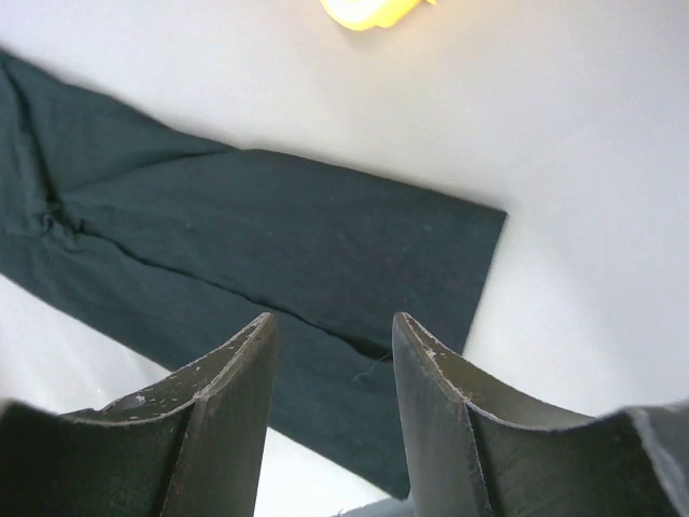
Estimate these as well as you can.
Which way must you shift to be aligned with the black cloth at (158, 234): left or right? Left
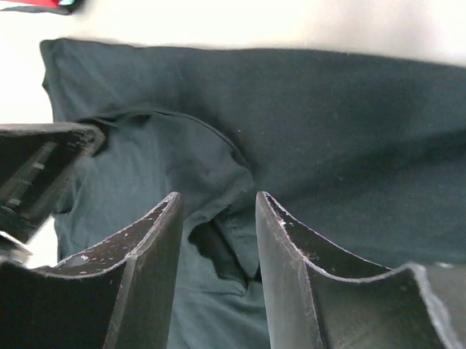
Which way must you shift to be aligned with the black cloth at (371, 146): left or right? Right
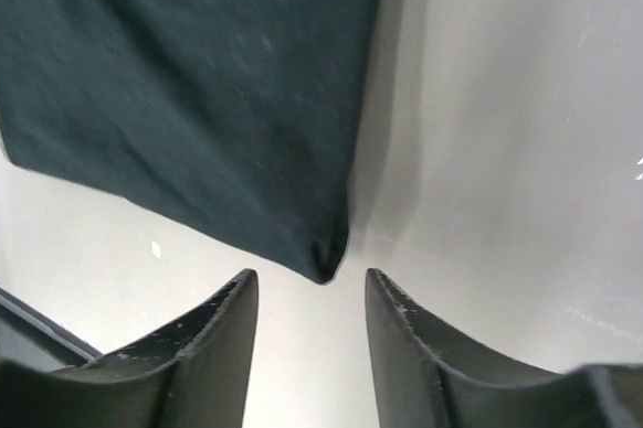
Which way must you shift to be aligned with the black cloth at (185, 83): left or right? Left
